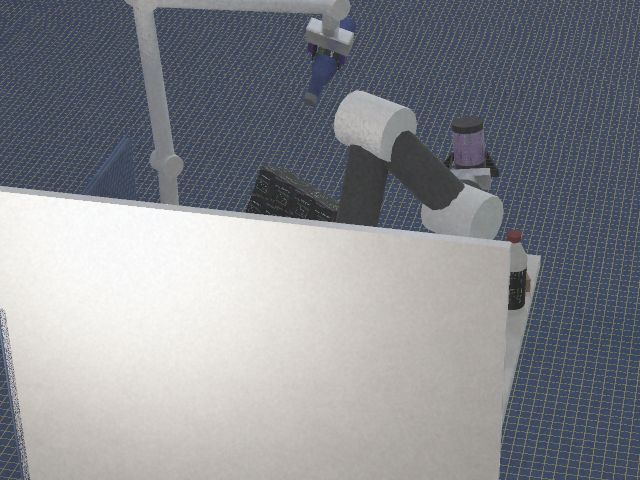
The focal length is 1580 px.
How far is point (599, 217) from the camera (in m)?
5.382
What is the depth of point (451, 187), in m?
3.005
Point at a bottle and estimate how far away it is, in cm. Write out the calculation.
Pixel: (468, 142)
Opposite edges: (466, 116), (470, 168)
Size in the image = sqrt((470 - 466)**2 + (168 - 116)**2) = 52 px
Actual size ~ 10.9 cm
Depth = focal length * actual size / size in the image = 1580 * 10.9 / 52 = 331.2 cm
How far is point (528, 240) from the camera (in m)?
5.263
